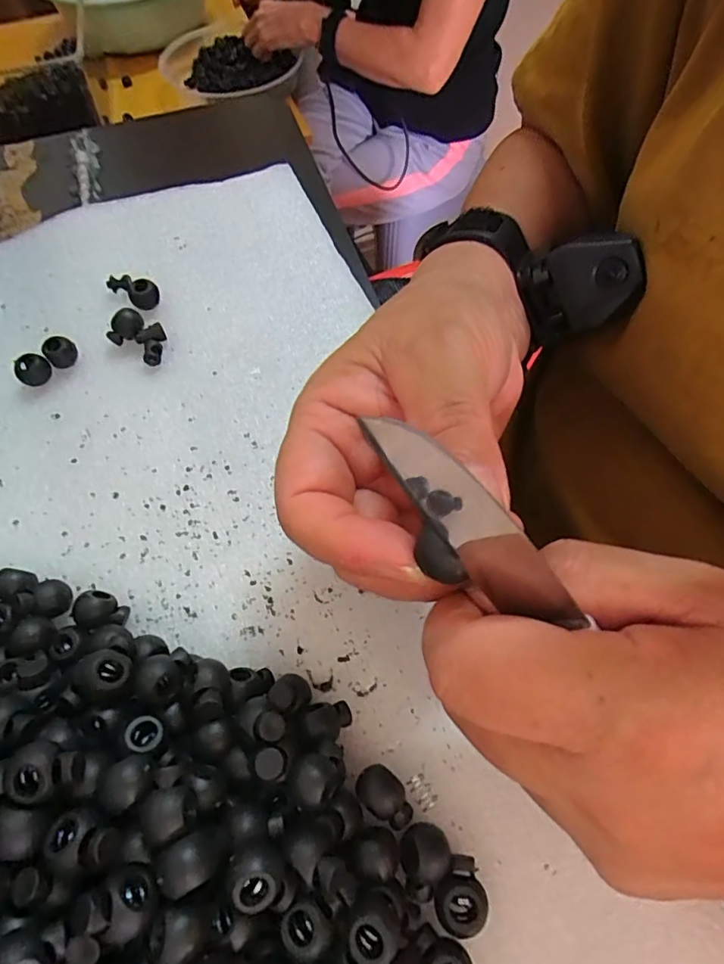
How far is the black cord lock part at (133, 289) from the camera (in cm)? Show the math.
Endpoints: (111, 275), (156, 306)
Actual size ~ 3.0 cm
Apparent size = sqrt((156 - 111)**2 + (306 - 275)**2) = 55 px
Focal length ~ 530 px
Distance from the camera = focal length * actual size / apparent size = 530 * 3.0 / 55 = 28.9 cm
